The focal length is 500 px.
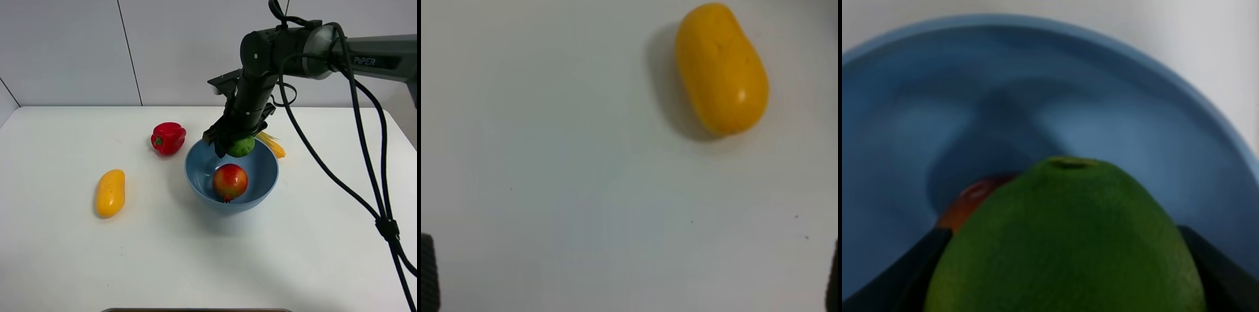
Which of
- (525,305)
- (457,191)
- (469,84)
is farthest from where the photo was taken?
(469,84)

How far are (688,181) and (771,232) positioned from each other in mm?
69

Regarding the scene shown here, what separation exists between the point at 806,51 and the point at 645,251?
234 mm

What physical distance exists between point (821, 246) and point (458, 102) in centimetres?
29.5

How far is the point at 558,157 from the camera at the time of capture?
1.250 ft

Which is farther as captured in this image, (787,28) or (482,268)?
(787,28)

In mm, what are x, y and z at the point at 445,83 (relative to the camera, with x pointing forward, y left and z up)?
(407, 151, 60)

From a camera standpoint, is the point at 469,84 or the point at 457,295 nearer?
the point at 457,295

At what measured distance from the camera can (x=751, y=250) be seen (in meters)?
0.356

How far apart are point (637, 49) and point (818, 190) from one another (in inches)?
7.38

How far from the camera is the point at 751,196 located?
37.6cm

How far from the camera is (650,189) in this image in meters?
0.374

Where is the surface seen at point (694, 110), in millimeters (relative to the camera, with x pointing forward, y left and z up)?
(407, -53, 37)

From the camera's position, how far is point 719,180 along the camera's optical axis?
38.0 cm

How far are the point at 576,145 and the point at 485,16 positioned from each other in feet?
0.506

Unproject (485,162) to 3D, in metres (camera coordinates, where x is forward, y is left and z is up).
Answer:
(0.376, 0.109, -0.004)

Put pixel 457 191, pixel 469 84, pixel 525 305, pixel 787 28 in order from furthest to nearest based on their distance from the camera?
pixel 787 28 > pixel 469 84 > pixel 457 191 > pixel 525 305

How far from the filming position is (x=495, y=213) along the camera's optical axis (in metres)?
0.357

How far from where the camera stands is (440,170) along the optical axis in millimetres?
370

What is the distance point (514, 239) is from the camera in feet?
1.145

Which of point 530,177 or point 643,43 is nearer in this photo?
point 530,177

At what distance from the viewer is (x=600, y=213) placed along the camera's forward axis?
36.2cm

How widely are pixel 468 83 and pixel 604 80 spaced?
112 millimetres
